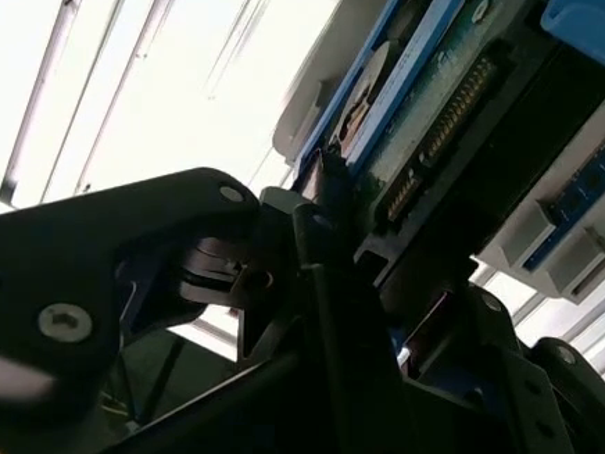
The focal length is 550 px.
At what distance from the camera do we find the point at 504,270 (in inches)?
12.93

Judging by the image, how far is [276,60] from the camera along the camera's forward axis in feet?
0.961

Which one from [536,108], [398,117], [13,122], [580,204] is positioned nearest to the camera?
[536,108]

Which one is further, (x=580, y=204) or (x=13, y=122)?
(x=13, y=122)

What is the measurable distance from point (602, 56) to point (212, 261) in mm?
80

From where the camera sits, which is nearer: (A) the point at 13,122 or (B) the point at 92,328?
(B) the point at 92,328

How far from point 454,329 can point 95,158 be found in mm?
275

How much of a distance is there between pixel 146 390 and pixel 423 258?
137.1cm

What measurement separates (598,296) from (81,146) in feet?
1.097

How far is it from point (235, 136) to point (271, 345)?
9.25 inches

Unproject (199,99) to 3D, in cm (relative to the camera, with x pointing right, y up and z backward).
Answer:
(-5.6, 7.0, -30.9)

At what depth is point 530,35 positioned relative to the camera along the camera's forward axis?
0.096 m

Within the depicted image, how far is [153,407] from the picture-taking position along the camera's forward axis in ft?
4.408

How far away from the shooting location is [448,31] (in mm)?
133

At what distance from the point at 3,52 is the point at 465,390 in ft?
1.006

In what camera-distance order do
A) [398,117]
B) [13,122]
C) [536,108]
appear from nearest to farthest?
[536,108] < [398,117] < [13,122]

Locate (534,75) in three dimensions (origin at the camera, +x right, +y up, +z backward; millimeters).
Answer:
(42, 27, -96)

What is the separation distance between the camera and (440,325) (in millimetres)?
122

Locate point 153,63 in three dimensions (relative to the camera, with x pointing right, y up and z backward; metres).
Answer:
(-0.079, 0.087, -0.302)

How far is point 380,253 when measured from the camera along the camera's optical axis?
0.387 feet

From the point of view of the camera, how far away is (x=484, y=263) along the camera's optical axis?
328mm

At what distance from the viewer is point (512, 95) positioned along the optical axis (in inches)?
3.88

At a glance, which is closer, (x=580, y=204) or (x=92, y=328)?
(x=92, y=328)
